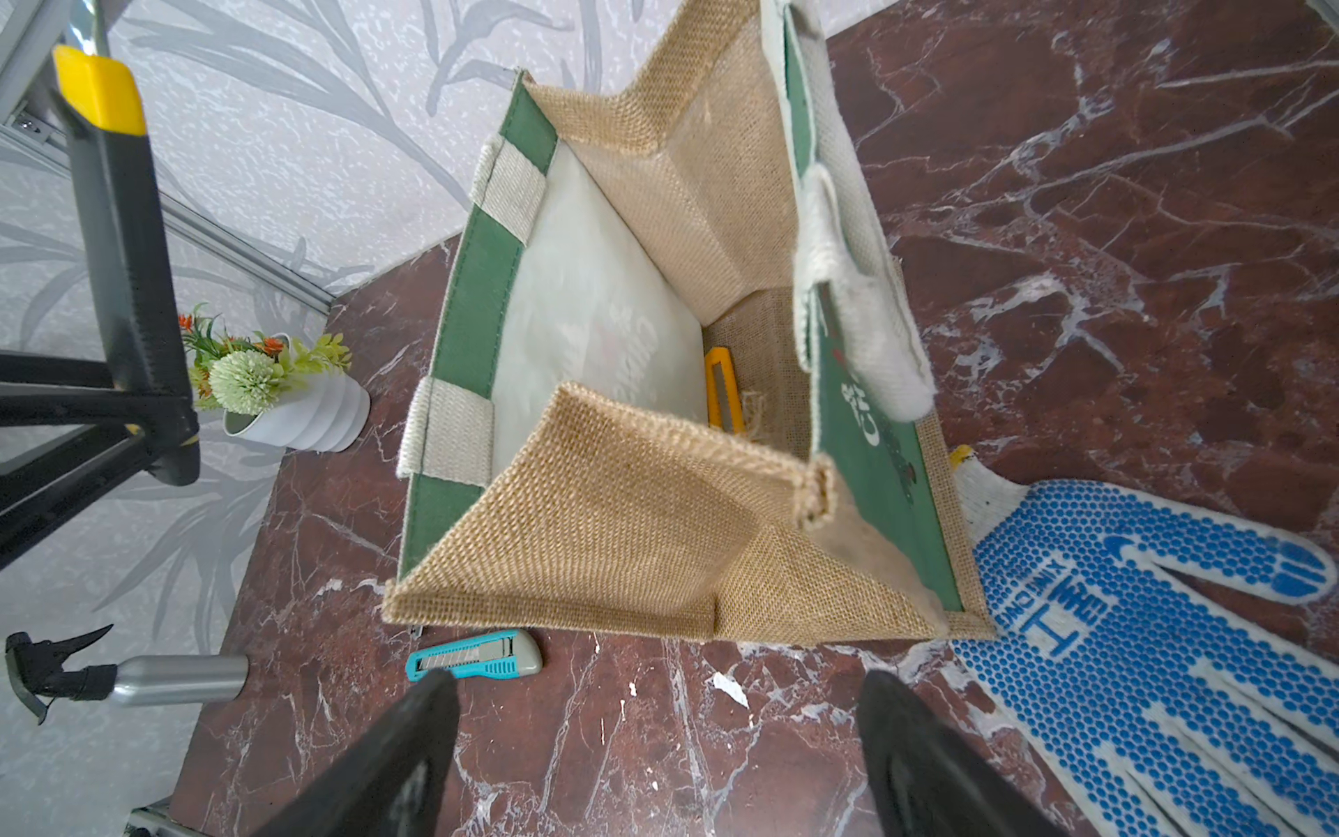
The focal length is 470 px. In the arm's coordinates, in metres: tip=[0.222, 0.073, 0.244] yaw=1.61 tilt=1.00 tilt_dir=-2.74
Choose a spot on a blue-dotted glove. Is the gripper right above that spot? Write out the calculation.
Blue-dotted glove: at (1178, 716)
Where the gripper would land: (845, 672)
Error right in the image: about 0.143 m
Error up in the image: about -0.015 m
Image right, in the arm's axes = (cos(yaw), sin(yaw)) = (cos(1.61), sin(1.61)) = (-0.039, 0.999)
Image up, in the arm's axes = (-sin(yaw), cos(yaw)) = (-0.999, -0.039)
Move = error right * image right + error up * image up = 0.143 * (-0.039, 0.999) + (-0.015) * (-0.999, -0.039) = (0.009, 0.143) m
New position = tip + move = (0.222, 0.073) + (0.009, 0.143) = (0.231, 0.216) m
Distance to move = sqrt(0.009^2 + 0.143^2) = 0.143 m
Lined up (within 0.02 m)? 0.143 >= 0.02, so no
